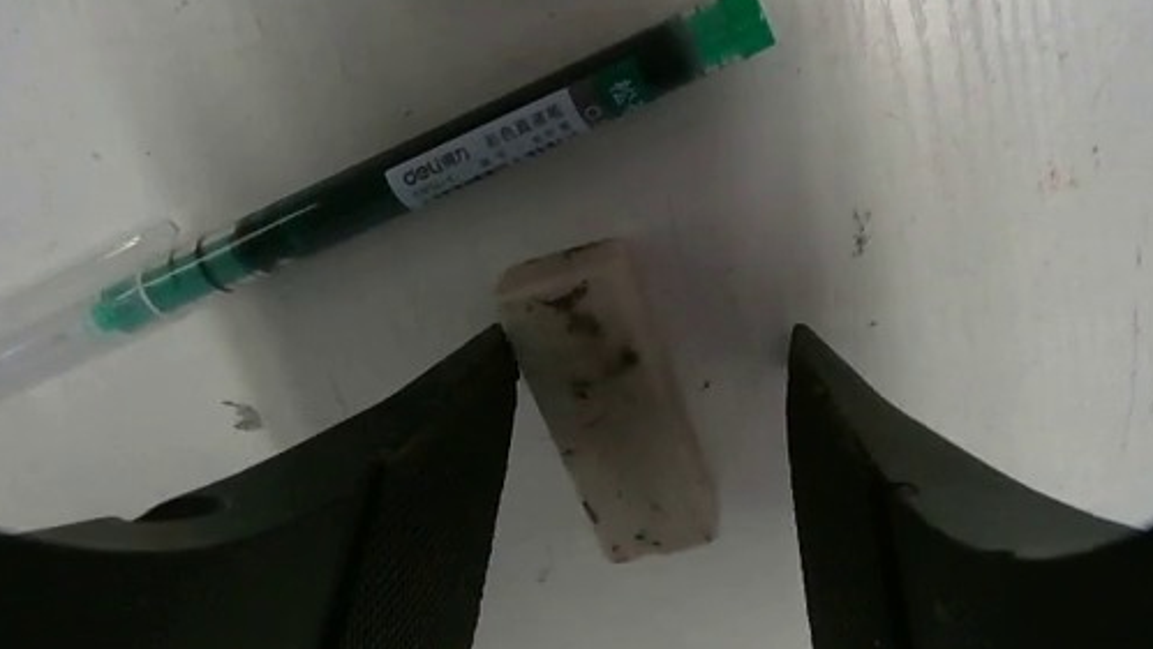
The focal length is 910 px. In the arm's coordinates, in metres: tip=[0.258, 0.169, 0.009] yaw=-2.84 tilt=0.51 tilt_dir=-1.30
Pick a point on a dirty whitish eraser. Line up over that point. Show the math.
Dirty whitish eraser: pixel (613, 412)
Going straight down, the gripper lands at: (648, 345)
Error right in the picture ≈ -0.005 m
Error up in the picture ≈ -0.006 m
Picture right, in the arm's axes = (cos(yaw), sin(yaw)) = (cos(-2.84), sin(-2.84)) = (-0.955, -0.297)
Picture up, in the arm's axes = (-sin(yaw), cos(yaw)) = (0.297, -0.955)
Move = error right × picture right + error up × picture up = -0.005 × (-0.955, -0.297) + (-0.006) × (0.297, -0.955) = (0.003, 0.007) m
Target = tip + move = (0.258, 0.169) + (0.003, 0.007) = (0.261, 0.176) m
Length of the move = √(0.003² + 0.007²) = 0.008 m
Already lined up (within 0.02 m)? 0.008 < 0.02, so yes
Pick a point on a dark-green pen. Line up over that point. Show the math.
Dark-green pen: pixel (410, 174)
Going straight down, the gripper lands at: (648, 345)
Error right in the picture ≈ -0.034 m
Error up in the picture ≈ 0.032 m
Picture right, in the arm's axes = (cos(yaw), sin(yaw)) = (cos(-2.84), sin(-2.84)) = (-0.955, -0.297)
Picture up, in the arm's axes = (-sin(yaw), cos(yaw)) = (0.297, -0.955)
Move = error right × picture right + error up × picture up = -0.034 × (-0.955, -0.297) + 0.032 × (0.297, -0.955) = (0.042, -0.020) m
Target = tip + move = (0.258, 0.169) + (0.042, -0.020) = (0.300, 0.149) m
Length of the move = √(0.042² + (-0.020)²) = 0.047 m
Already lined up (within 0.02 m)? 0.047 ≥ 0.02, so no
